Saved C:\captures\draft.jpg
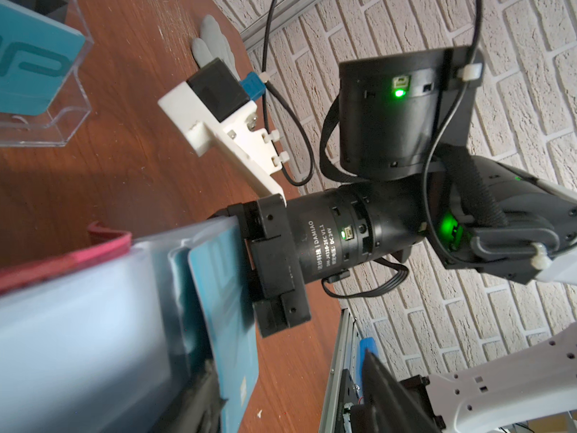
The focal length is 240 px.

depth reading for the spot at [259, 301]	4.7 inches
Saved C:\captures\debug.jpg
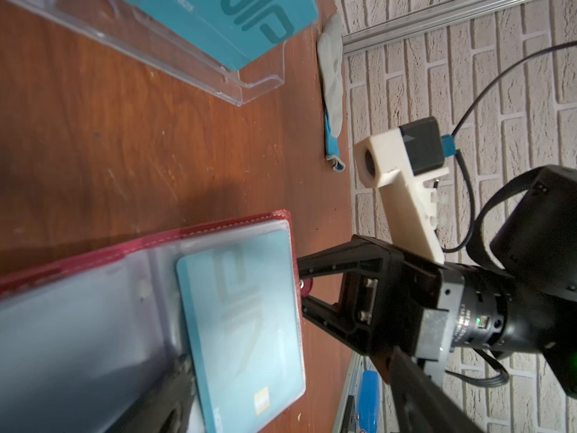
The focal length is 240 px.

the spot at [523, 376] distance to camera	20.7 inches
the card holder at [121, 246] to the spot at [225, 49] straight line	4.0 inches
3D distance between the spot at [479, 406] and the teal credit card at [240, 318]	30.3 inches
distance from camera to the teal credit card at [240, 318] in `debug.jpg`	3.9 inches
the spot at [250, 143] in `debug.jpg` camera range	6.5 inches
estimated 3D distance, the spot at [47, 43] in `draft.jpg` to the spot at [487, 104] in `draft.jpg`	27.5 inches
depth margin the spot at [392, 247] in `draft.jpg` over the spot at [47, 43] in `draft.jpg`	1.8 inches
